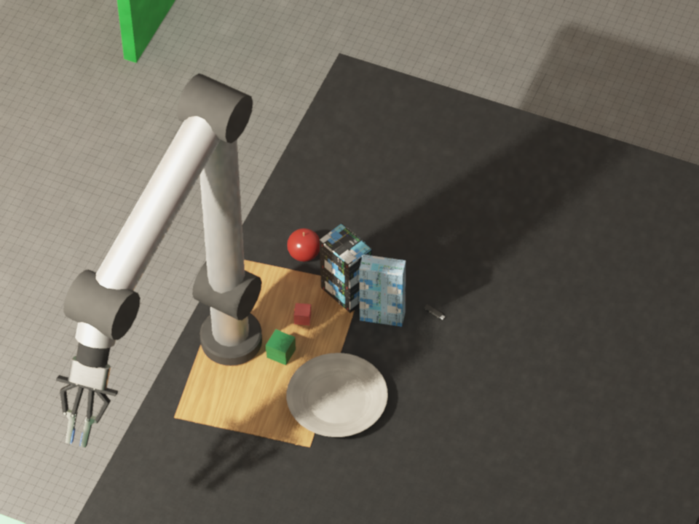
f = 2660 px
Query: What's the z-distance of the cube at (x=280, y=347) from the camera?
Options: 3.10 metres | 5.34 metres
Result: 5.34 metres
Query: Given 3 metres, is the box at (x=382, y=290) nearer the camera than that?
Options: No | Yes
Result: No
Query: Which one is closer to the lens, the point at (x=222, y=348) or the point at (x=222, y=76), in this image?
Options: the point at (x=222, y=348) | the point at (x=222, y=76)
Result: the point at (x=222, y=348)
Query: Give me the depth of the block at (x=302, y=314).
Options: 25.62 metres | 2.48 metres | 11.77 metres | 5.40 metres
Result: 5.40 metres
Query: Tell me the distance between the camera and the point at (x=344, y=298).
Options: 3.31 metres | 5.42 metres
Result: 5.42 metres
Query: What's the z-distance of the point at (x=366, y=380) from the camera?
Options: 5.33 metres | 8.39 metres
Result: 5.33 metres
Query: For this image, determine the depth of the point at (x=351, y=14).
Options: 3.22 metres | 6.85 metres
Result: 6.85 metres
Query: What's the length of the vector from the block at (x=302, y=314) to the box at (x=382, y=290)?
Options: 0.28 metres | 0.18 metres
Result: 0.18 metres
